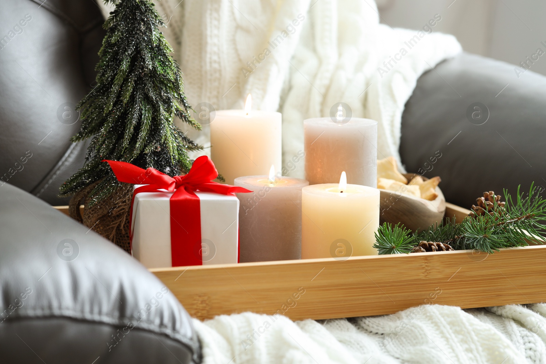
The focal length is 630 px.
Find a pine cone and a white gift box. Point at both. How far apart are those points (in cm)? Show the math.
Pine cone: pixel (431, 247), depth ≈ 61.4 cm
White gift box: pixel (160, 229), depth ≈ 58.6 cm
Offset in the image plane ≈ 26.1 cm
Depth offset = 61.4 - 58.6 = 2.8 cm
Straight-line distance = √(offset in the image plane² + depth offset²) = √(26.1² + 2.8²) = 26.2 cm
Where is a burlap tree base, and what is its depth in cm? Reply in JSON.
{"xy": [106, 214], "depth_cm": 63.8}
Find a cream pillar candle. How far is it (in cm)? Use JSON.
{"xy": [270, 218], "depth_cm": 62.9}
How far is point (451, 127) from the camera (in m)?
0.855
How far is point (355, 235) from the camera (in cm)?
61.3
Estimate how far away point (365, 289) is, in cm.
58.6
